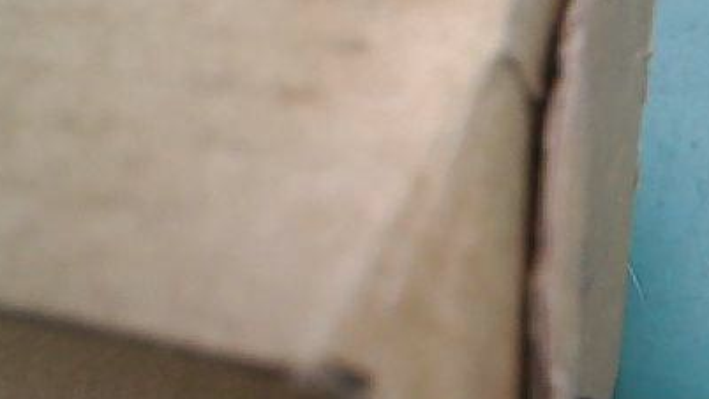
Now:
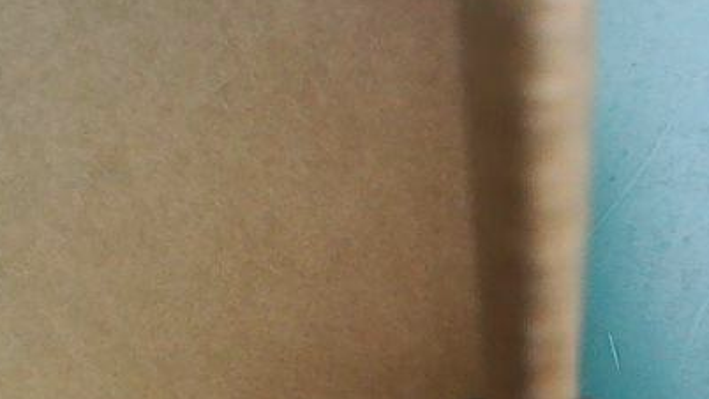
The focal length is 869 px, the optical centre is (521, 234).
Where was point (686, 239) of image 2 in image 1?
[696, 143]
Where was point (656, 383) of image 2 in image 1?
[690, 304]
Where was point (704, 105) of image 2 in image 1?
[691, 0]
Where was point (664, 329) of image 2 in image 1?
[687, 244]
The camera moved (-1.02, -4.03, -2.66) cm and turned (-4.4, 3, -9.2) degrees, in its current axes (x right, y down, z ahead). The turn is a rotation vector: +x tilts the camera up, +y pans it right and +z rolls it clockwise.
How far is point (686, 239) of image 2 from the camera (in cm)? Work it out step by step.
Match in image 1: (696, 143)
Lens distortion: small
Without the rotation = (696, 143) rotated by (4.4, -3, 9.2) degrees = (668, 102)
Shift in y = 102 - 239 = -137 px
Pixels from centre = 102 - 234 = -132 px
Depth = (focal length × move down - pixels from centre × move ahead) / shift = (869 × (-4.03) - (-132) × (-2.66)) / (-137) = (-3502.07 - 351.12) / (-137) = -3853.19 / (-137) = 28.1 cm
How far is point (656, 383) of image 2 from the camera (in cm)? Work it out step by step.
Match in image 1: (690, 304)
Lens distortion: small
Without the rotation = (690, 304) rotated by (4.4, -3, 9.2) degrees = (635, 259)
Shift in y = 259 - 383 = -124 px
Pixels from centre = 259 - 234 = 25 px
Depth = (focal length × move down - pixels from centre × move ahead) / shift = (869 × (-4.03) - 25 × (-2.66)) / (-124) = (-3502.07 - (-66.5)) / (-124) = -3435.57 / (-124) = 27.7 cm
